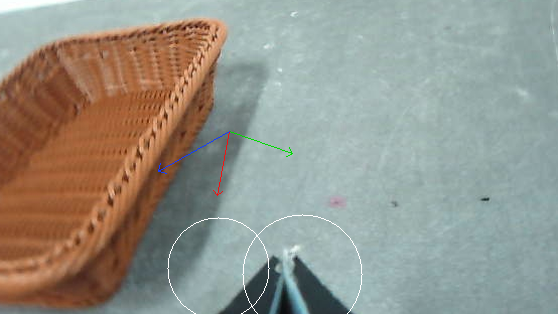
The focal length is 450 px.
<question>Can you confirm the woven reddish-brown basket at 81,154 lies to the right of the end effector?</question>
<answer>no</answer>
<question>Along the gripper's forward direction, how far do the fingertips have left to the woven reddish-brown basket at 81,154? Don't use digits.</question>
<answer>twenty-six centimetres</answer>
